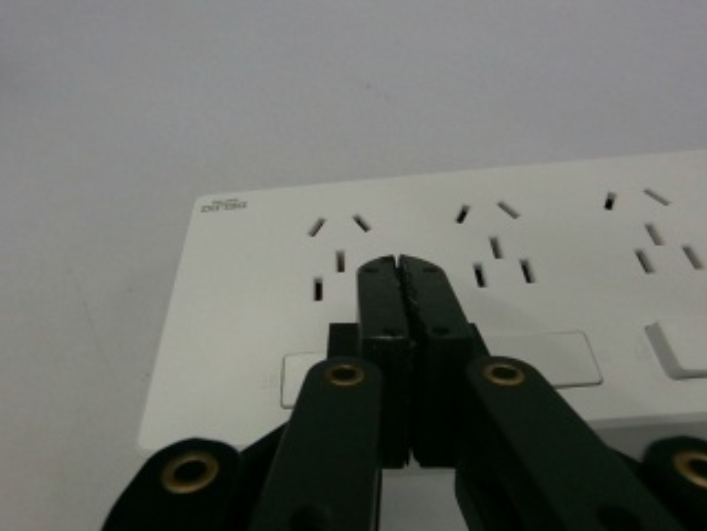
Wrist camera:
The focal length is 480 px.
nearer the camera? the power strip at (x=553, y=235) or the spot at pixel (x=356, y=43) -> power strip at (x=553, y=235)
